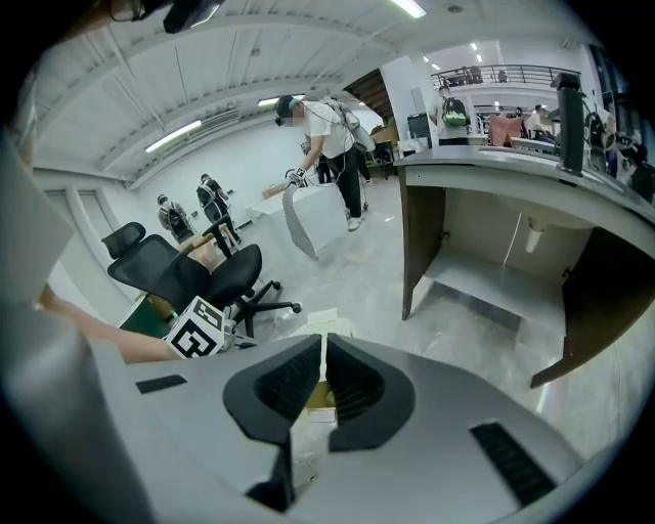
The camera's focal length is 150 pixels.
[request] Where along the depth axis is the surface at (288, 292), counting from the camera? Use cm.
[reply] Estimated at 128.1 centimetres.
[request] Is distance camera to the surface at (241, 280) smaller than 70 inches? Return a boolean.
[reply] true
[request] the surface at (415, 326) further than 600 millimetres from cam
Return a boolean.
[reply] true
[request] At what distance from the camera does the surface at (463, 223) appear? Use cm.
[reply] The depth is 63.1 centimetres.
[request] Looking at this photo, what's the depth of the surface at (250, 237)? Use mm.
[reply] I'd estimate 3078 millimetres.
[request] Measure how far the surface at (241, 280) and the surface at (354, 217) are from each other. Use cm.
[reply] Roughly 154.9 centimetres in a straight line.
